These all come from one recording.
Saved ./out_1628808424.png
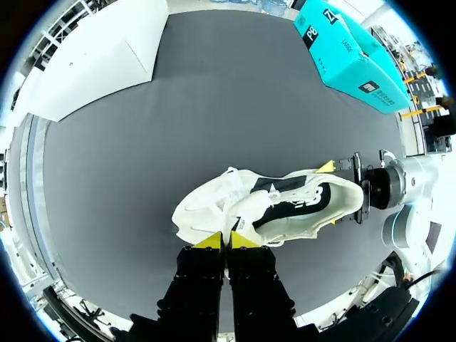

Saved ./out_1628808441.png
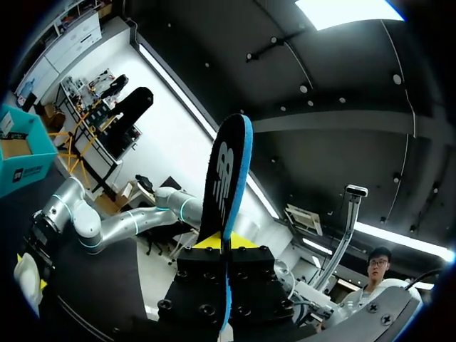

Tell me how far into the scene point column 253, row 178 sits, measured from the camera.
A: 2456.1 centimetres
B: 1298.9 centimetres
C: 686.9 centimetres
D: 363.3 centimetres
D: 363.3 centimetres
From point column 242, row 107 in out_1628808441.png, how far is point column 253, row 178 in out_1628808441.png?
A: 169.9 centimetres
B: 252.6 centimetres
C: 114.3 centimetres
A: 169.9 centimetres
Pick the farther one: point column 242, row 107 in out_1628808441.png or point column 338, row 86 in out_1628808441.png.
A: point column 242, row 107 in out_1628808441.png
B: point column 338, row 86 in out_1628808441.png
A: point column 242, row 107 in out_1628808441.png
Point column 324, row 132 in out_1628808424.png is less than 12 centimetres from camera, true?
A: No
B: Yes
A: No
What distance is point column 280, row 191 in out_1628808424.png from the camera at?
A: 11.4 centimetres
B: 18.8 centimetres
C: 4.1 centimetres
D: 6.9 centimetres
B: 18.8 centimetres
